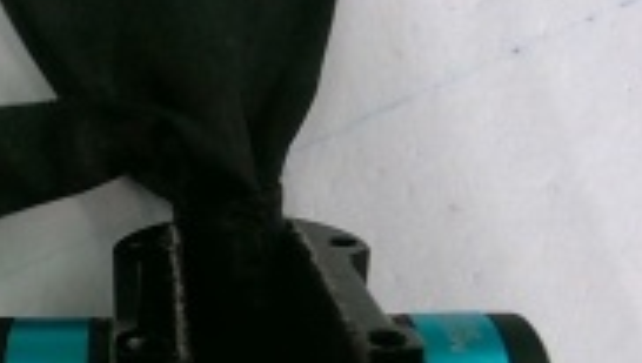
Q: Figure out the depth difference between the spot at [375, 237] and the closer spot at [336, 325]
No need to be exact. Reply in plain English.
A: It's 5 cm deeper.
Q: Figure out the depth difference between the spot at [467, 54] and the closer spot at [231, 160]
No need to be exact. Reply in plain English.
A: It's 4 cm deeper.
Q: Can you tell how far the spot at [188, 139] is from the camera? No need to be exact. Reply in plain English.
A: Close to 9 cm.
